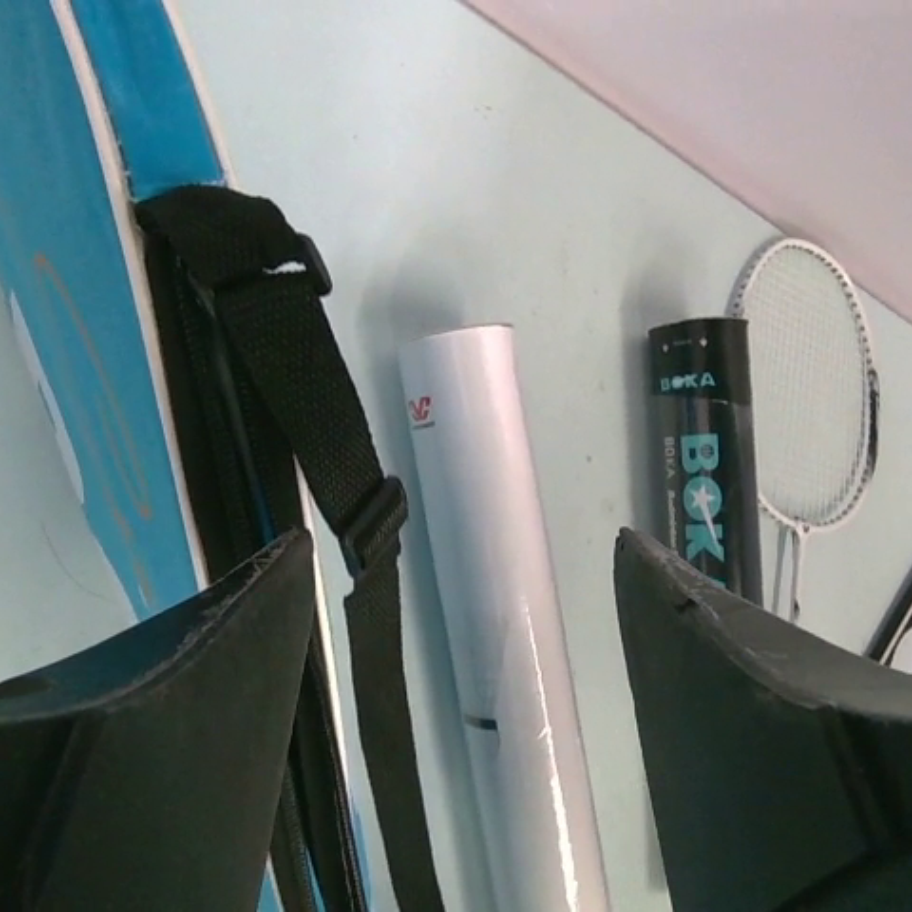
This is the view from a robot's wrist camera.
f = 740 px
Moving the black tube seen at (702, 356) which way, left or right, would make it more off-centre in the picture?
right
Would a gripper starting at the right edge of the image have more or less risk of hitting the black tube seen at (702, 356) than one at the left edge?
more
